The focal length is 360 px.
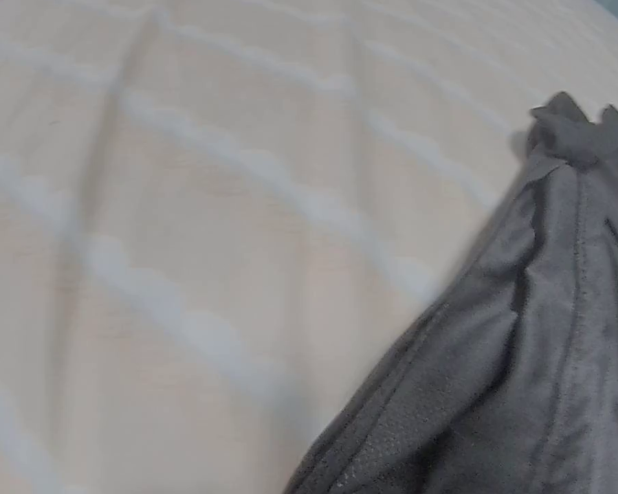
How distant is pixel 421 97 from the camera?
0.222 meters

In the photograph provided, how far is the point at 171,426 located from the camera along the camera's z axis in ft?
0.329

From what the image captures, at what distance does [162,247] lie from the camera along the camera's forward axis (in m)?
0.135

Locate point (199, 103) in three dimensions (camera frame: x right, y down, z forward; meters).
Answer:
(-0.055, -0.078, 0.185)

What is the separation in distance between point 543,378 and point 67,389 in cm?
18.2

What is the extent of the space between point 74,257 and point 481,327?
0.534 ft

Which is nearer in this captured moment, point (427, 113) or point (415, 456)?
point (415, 456)

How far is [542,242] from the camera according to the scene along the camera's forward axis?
161mm

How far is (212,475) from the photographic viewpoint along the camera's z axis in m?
0.094

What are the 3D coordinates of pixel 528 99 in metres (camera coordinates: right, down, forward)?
(0.169, -0.122, 0.261)

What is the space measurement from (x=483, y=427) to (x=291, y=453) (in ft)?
0.233

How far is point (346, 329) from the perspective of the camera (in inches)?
5.10

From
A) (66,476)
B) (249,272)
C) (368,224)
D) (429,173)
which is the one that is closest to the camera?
(66,476)

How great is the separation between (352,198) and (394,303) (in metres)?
0.052

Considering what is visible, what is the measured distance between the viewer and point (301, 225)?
0.151 metres

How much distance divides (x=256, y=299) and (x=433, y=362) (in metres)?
0.068

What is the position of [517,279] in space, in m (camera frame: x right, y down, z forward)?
(0.093, 0.010, 0.151)

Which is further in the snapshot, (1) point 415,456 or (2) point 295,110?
(2) point 295,110

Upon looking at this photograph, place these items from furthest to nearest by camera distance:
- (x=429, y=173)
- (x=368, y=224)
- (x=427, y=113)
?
(x=427, y=113), (x=429, y=173), (x=368, y=224)

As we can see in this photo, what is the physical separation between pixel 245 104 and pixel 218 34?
0.269 ft

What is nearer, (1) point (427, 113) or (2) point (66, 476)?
(2) point (66, 476)

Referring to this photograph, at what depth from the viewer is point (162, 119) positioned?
175mm

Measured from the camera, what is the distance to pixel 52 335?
0.108m
